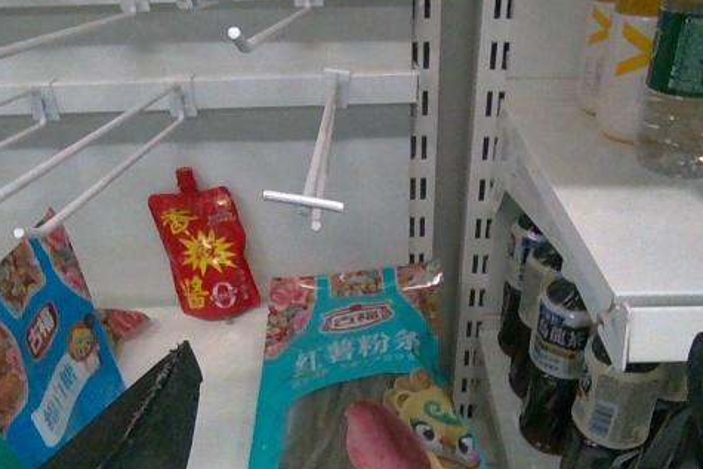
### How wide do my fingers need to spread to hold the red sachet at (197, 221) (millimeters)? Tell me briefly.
The red sachet at (197, 221) is roughly 90 mm across.

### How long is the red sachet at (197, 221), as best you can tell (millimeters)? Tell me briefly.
The object referred to as the red sachet at (197, 221) is roughly 179 mm long.

